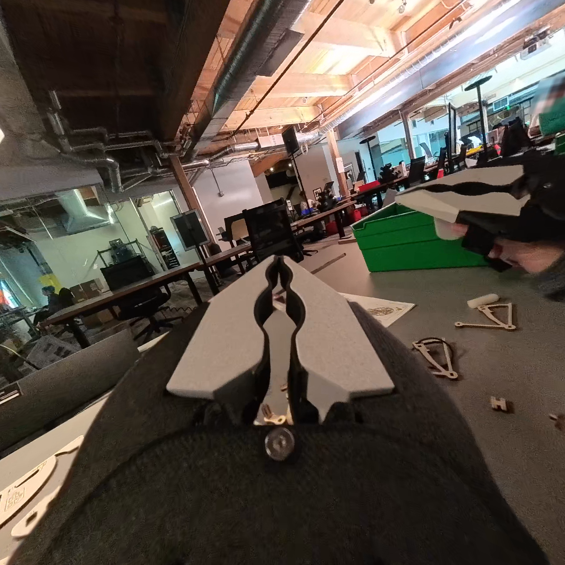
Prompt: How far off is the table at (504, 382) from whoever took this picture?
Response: I'd say 17.2 cm.

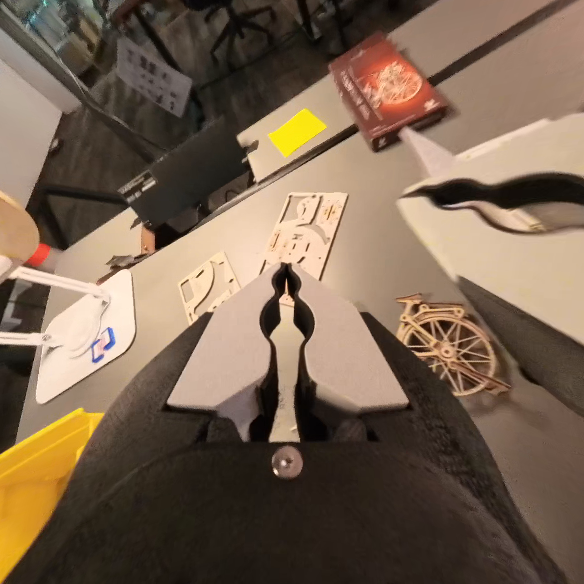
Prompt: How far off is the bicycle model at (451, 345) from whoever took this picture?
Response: I'd say 21.3 cm.

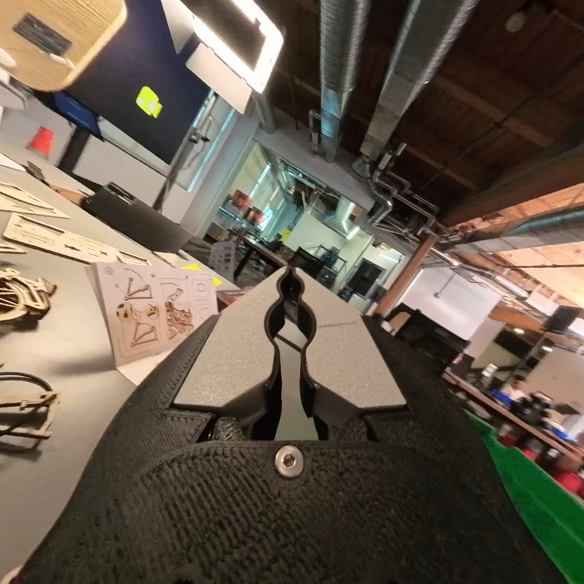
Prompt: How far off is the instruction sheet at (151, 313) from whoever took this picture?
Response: I'd say 23.2 cm.

